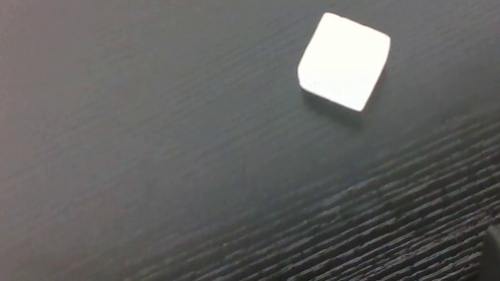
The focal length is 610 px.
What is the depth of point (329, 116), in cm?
32.6
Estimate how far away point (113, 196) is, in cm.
32.3
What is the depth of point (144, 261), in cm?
30.8
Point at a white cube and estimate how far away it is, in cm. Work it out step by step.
Position in the image: (344, 61)
Opposite edges: (325, 98), (360, 24)
Size in the image = √((360 - 325)² + (98 - 24)²) = 82 px
Actual size ≈ 4.2 cm
Distance from the camera = focal length · actual size / size in the image = 610 · 4.2 / 82 = 31.2 cm
